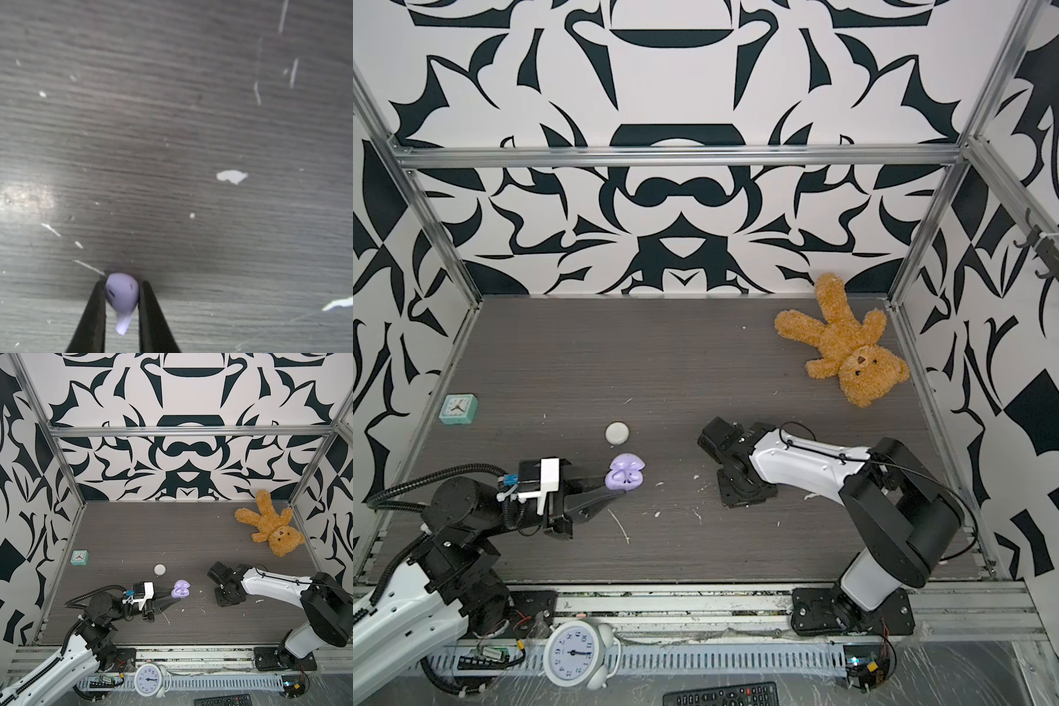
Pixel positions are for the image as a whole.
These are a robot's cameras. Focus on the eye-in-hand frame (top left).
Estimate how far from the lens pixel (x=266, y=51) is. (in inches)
Depth: 3.1 inches.

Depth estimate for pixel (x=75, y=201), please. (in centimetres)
The camera is 7.3 centimetres from pixel (x=75, y=201).

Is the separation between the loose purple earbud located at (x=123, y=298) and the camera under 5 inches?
yes

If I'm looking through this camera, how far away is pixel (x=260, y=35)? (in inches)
3.0 inches or so.

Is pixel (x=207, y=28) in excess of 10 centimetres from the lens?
no

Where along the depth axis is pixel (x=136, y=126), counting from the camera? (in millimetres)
About 72 millimetres from the camera.

